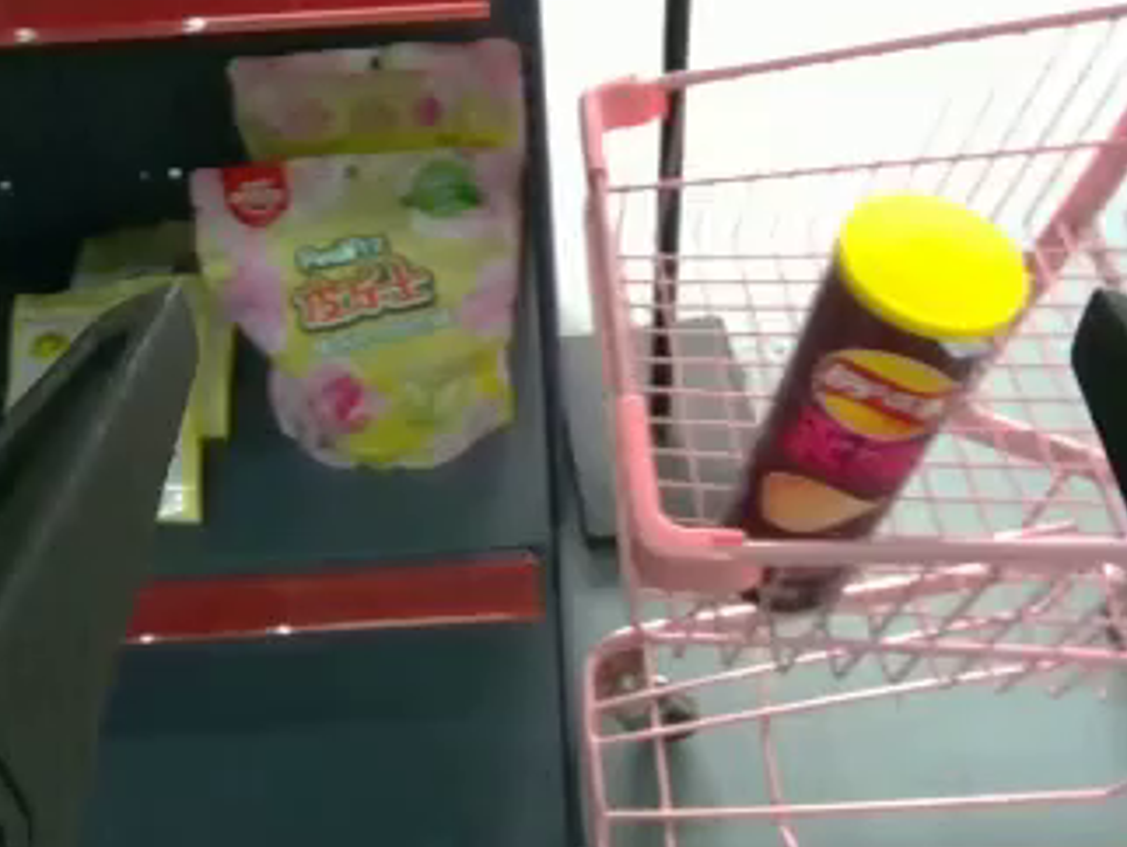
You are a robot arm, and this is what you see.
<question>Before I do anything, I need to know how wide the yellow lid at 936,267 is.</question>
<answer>6.5 centimeters</answer>
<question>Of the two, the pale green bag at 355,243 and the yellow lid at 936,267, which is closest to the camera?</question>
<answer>the yellow lid</answer>
